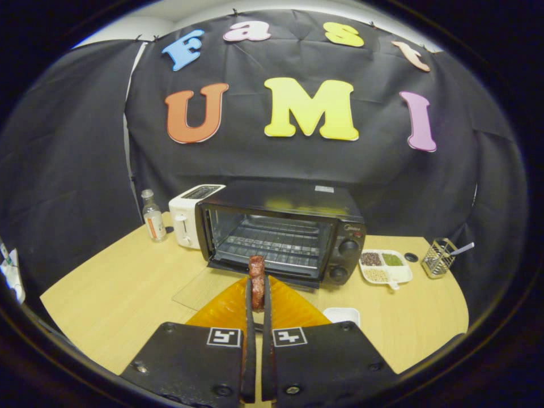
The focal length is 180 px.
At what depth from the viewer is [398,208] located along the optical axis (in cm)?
62.2

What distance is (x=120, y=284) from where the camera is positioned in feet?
1.004

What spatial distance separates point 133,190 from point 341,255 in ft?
3.374

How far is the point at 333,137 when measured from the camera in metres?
0.602

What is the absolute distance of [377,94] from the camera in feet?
1.648

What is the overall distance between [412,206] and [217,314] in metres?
0.824

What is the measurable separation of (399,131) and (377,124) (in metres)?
0.101

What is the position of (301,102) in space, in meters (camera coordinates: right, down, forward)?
(0.120, -0.443, 0.583)

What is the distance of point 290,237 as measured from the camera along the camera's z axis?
0.492 m

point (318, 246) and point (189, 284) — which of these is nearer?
point (189, 284)

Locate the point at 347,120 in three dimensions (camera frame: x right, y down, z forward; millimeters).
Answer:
(288, -355, 572)

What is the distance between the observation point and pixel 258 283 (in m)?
0.123

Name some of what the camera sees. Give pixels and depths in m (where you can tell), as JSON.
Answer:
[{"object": "small clear bottle", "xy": [153, 218]}, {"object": "black toaster oven", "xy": [283, 232], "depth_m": 0.514}, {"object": "small white dish", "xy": [342, 315], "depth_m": 0.246}, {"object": "white toaster", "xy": [185, 218], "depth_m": 0.443}, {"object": "orange plate", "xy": [231, 309], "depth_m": 0.090}, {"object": "wire utensil holder", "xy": [438, 258]}]

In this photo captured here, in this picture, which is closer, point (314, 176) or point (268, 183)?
point (268, 183)

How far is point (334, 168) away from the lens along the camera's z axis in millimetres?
632

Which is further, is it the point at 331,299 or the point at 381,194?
the point at 381,194

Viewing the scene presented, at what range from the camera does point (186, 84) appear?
59.6cm

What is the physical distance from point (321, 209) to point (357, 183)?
0.392 metres
